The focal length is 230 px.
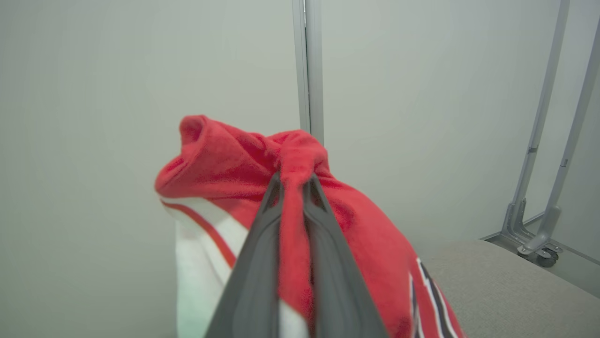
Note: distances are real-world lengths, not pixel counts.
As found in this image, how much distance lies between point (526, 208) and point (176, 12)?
152.4 cm

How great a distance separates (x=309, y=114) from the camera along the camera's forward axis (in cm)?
62.5

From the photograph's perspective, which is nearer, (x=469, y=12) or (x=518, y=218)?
(x=469, y=12)

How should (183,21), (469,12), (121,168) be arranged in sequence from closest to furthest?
(183,21) → (121,168) → (469,12)

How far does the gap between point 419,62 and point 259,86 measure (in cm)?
48.2

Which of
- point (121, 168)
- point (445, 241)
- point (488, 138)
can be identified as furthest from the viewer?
point (445, 241)

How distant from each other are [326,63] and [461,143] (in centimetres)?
60.5

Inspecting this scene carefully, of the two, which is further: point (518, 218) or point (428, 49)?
point (518, 218)

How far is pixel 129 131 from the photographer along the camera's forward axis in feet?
1.668

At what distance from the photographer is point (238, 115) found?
571 mm

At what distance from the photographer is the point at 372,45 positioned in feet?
2.018

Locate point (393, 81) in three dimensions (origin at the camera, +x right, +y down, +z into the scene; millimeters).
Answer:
(279, -239, 666)

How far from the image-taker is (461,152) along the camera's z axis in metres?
0.838

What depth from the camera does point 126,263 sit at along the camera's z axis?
593mm

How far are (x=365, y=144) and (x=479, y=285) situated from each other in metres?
0.444

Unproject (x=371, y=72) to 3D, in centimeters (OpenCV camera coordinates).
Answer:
(20.4, -25.5, 63.8)

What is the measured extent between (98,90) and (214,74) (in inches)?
9.50

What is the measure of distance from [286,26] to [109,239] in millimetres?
685

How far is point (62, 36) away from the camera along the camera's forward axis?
41.8 centimetres

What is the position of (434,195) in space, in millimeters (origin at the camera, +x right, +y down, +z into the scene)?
(521, 127, 867)

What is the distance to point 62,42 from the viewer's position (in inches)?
16.57

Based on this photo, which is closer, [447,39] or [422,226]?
[447,39]

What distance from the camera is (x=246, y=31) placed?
0.519 m
